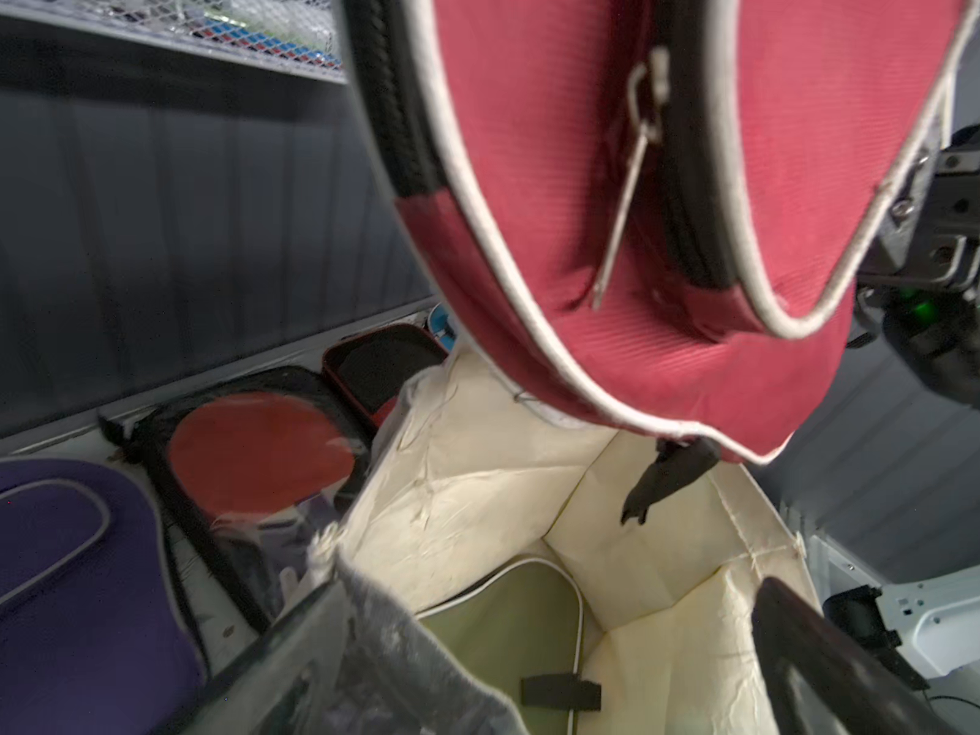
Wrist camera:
the purple cover located at (79, 656) observed depth (millimeters) = 288
vertical aim offset for the purple cover located at (79, 656), gripper frame (millimeters; use signs: + is up) = -212
lateral correction for the purple cover located at (79, 656) = left
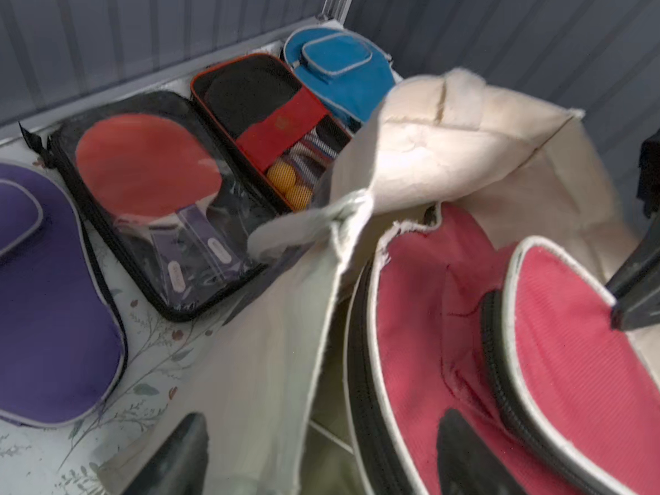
the purple cover located at (27, 316) observed depth (millimeters) = 349
lateral correction for the red paddle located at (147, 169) = left
